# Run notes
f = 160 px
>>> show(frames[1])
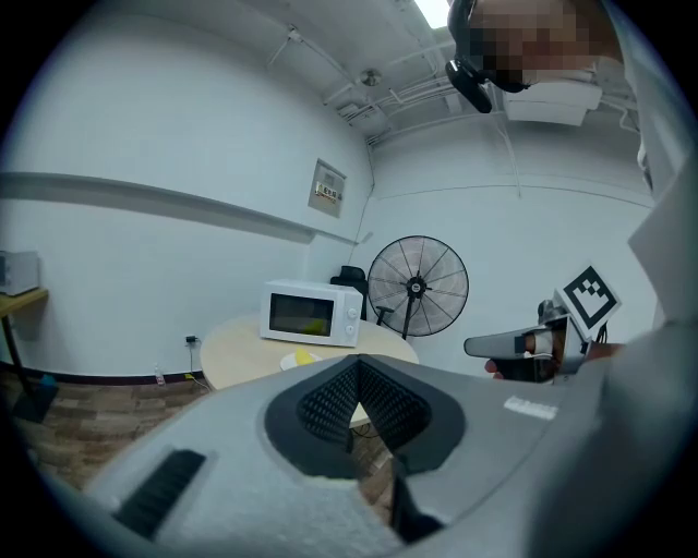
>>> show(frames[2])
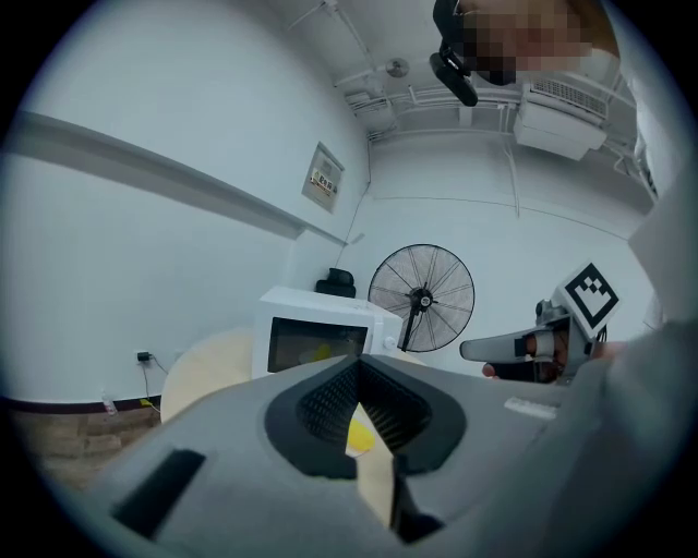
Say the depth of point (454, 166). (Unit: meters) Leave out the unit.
1.53
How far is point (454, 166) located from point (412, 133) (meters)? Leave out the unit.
0.75
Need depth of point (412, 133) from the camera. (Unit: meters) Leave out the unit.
1.72
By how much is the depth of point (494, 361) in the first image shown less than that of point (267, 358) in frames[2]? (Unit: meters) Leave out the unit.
0.23
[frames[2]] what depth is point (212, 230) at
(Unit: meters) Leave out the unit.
0.85
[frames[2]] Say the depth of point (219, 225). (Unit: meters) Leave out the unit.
0.89
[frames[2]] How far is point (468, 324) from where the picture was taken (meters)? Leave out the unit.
1.35
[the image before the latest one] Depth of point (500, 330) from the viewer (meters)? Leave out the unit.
1.16
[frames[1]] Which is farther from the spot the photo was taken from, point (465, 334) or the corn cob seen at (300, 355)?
point (465, 334)
